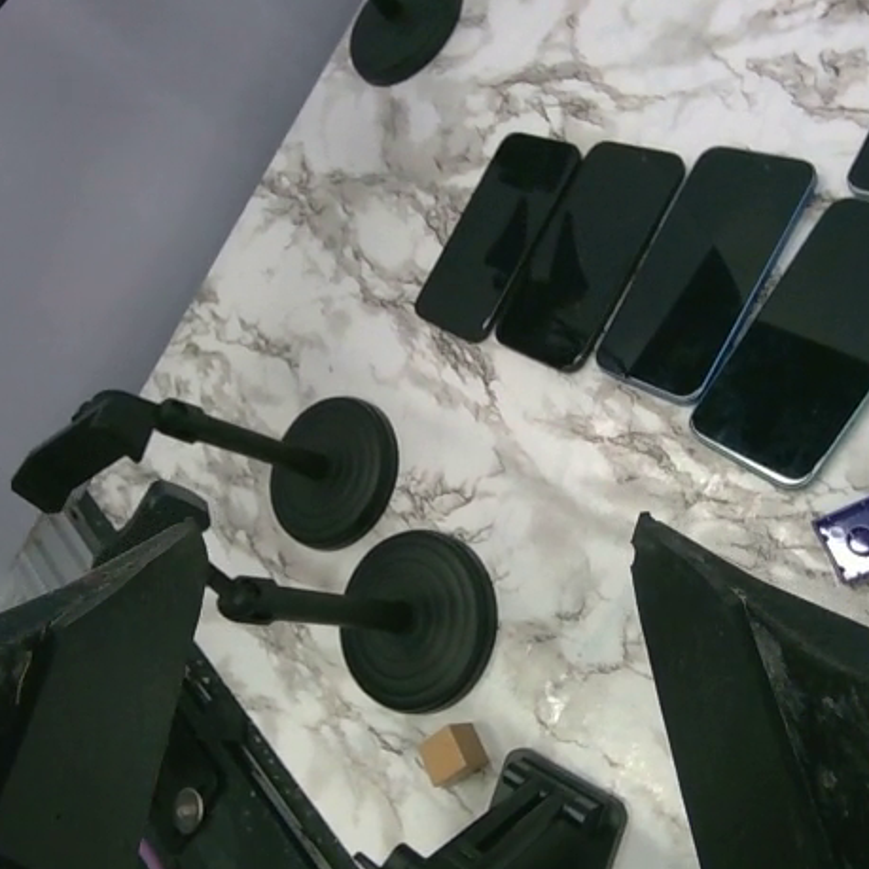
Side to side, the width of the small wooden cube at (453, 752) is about 3.3 cm.
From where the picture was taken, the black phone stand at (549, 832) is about 35.3 cm away.
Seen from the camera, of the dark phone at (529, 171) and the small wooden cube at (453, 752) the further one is the dark phone.
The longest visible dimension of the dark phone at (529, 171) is 14.7 cm.
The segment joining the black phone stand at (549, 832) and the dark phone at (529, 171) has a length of 40.2 cm.
